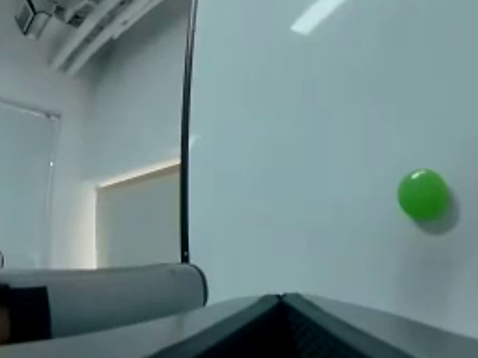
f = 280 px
[INFO] the magnet aperture needed: 1.1 inches
[INFO] the magnet distance from lens: 6.0 inches
